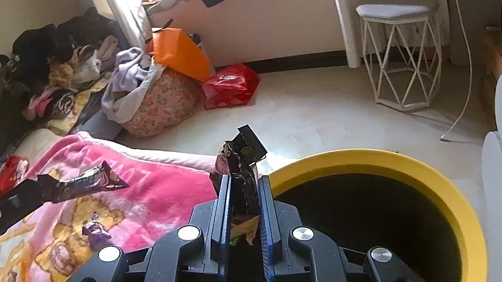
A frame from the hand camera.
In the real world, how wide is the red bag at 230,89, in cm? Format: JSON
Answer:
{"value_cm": 35.2}
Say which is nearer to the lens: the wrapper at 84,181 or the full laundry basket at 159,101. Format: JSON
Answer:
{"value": "wrapper"}
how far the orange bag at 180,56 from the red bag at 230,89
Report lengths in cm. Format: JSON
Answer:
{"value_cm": 36.8}
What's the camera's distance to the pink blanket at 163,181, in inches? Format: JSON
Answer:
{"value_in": 15.0}
